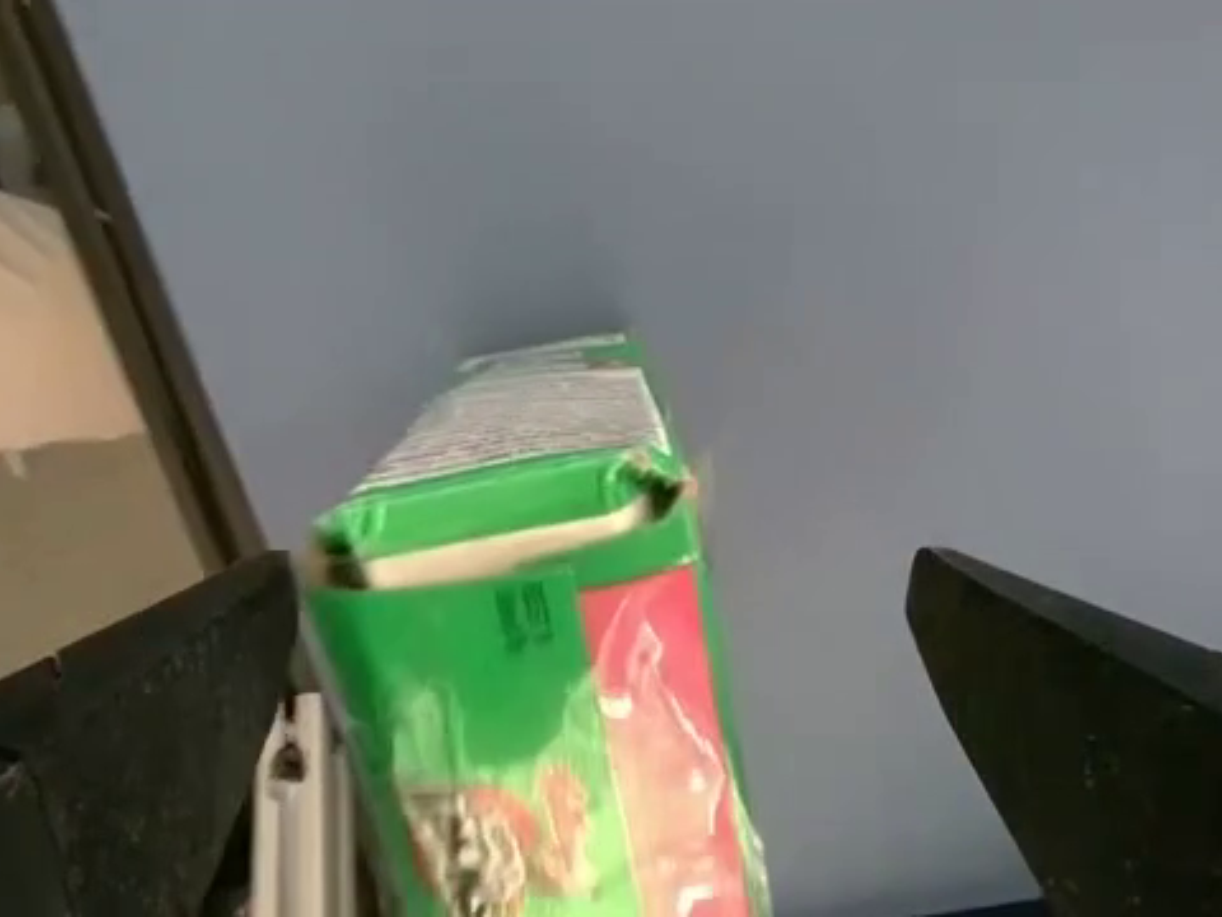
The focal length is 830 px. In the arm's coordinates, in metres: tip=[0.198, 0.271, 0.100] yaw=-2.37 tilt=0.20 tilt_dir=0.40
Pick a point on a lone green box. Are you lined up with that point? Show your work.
Lone green box: at (525, 676)
Where the gripper would land: (621, 594)
Offset right in the picture: about -0.006 m
Offset up in the picture: about 0.005 m (as if seen from straight overhead; perspective puts the point's pixel below the landing spot)
Picture right, in the arm's axes = (cos(yaw), sin(yaw)) = (cos(-2.37), sin(-2.37)) = (-0.717, -0.697)
Picture up, in the arm's axes = (-sin(yaw), cos(yaw)) = (0.697, -0.717)
Move = offset right * picture right + offset up * picture up = -0.006 * (-0.717, -0.697) + 0.005 * (0.697, -0.717) = (0.008, 0.001) m
New position = tip + move = (0.198, 0.271) + (0.008, 0.001) = (0.206, 0.272) m
Distance to move = sqrt(0.008^2 + 0.001^2) = 0.008 m
Lined up (within 0.02 m)? 0.008 < 0.02, so yes
